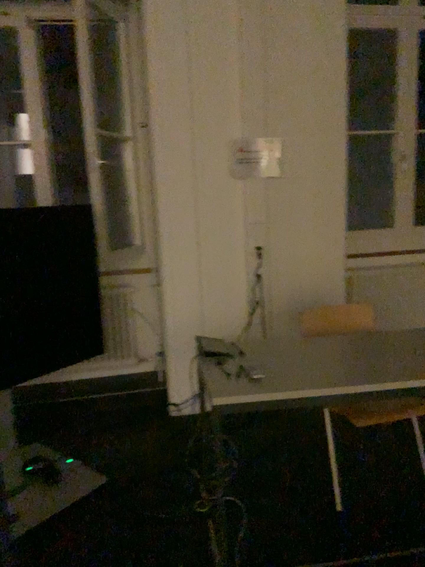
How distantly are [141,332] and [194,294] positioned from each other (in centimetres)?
75

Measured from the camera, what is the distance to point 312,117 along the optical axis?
2.94 meters

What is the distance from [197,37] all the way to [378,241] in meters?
2.00

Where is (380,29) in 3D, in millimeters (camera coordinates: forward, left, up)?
(3398, -1210, 1777)

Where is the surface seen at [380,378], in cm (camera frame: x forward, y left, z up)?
(177, -63, -38)

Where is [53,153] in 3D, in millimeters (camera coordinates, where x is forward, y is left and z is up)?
(3186, 1063, 834)

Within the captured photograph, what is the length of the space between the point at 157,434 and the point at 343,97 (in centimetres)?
236

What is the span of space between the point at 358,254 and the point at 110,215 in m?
1.91

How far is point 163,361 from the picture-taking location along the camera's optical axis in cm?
334

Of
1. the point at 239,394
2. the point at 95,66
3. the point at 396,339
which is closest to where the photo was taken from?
the point at 239,394

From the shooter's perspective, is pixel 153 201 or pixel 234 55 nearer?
pixel 234 55

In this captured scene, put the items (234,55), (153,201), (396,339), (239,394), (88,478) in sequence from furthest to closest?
(153,201) → (234,55) → (88,478) → (396,339) → (239,394)

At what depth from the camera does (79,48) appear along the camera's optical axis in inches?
106

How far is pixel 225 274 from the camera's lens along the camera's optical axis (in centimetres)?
304

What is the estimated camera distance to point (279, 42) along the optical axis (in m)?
2.83

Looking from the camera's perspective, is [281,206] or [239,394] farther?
[281,206]

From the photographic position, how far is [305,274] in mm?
3111

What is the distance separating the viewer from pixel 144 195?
3.36m

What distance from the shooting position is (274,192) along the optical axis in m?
2.98

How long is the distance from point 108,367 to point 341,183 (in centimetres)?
206

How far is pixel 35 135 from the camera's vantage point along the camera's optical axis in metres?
3.16

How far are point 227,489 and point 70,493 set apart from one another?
2.48 feet

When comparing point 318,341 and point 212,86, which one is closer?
point 318,341
